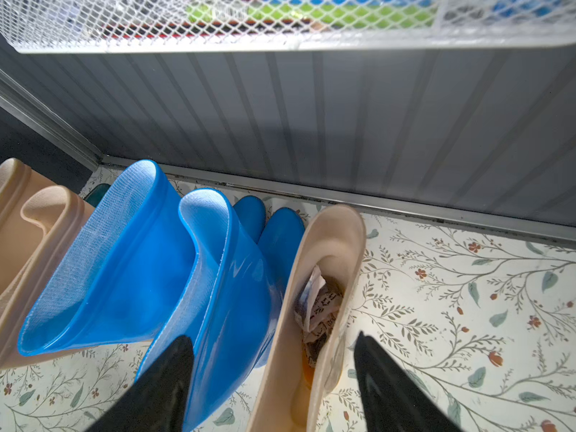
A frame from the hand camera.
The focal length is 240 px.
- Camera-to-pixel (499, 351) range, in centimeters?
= 34.6
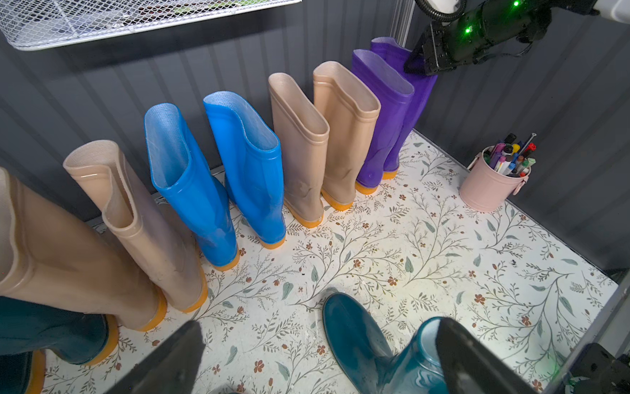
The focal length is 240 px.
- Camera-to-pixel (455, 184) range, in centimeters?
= 62.6
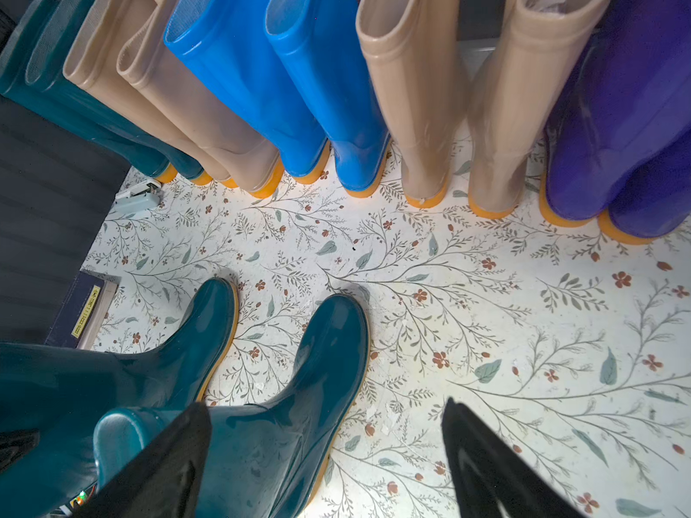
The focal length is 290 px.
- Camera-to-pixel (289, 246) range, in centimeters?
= 46.4
